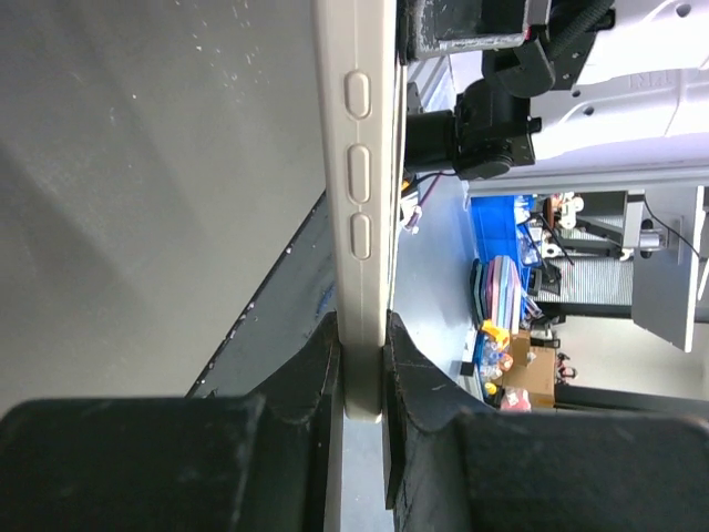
> If you measured straight from the spot at pixel column 548, row 183 to the spot at pixel column 575, row 440 with a ruler, what would you get? Report lengths in cm. Tell me briefly.
Roughly 82.8 centimeters in a straight line.
> Length of the straight line joining the spot at pixel column 28, row 348 and the spot at pixel column 311, row 318? Report lengths in cm. Tell me briefly.
Estimated: 19.5 centimeters.
> What distance is there between the spot at pixel column 171, row 100 and the spot at pixel column 458, row 218? Report lengths in cm. Answer in a sentence.
My estimate is 62.2 centimeters.
> which one closer to camera, the spot at pixel column 412, row 493 or the spot at pixel column 548, row 183? Answer in a sentence.
The spot at pixel column 412, row 493 is nearer the lens.
> At what distance from the camera does the spot at pixel column 28, row 348 appear? Report lengths in cm. Tell me briefly.
Estimated at 16.0 centimeters.
> What is the depth value of the spot at pixel column 171, row 100? Report lengths in cm. Tell me briefly.
Somewhere near 21.6 centimeters.
> In this picture, how far from the camera is the spot at pixel column 575, row 440? Report lengths in cm. Tell me briefly.
Approximately 3.2 centimeters.
